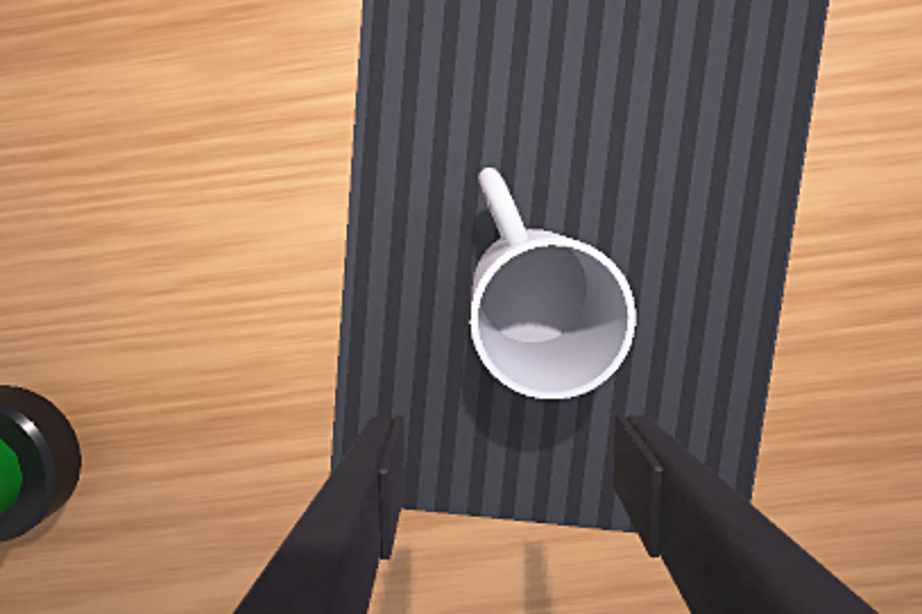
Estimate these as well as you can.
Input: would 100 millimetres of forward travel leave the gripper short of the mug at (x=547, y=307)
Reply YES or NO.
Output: YES
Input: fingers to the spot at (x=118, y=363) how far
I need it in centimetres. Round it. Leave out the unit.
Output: 28
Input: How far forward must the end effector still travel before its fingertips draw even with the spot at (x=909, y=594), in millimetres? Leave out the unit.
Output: 159
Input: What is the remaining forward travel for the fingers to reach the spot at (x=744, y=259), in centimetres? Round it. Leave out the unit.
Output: 16
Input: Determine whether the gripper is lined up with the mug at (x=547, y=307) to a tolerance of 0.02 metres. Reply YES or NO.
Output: NO
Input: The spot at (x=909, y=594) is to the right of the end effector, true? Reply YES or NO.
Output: YES
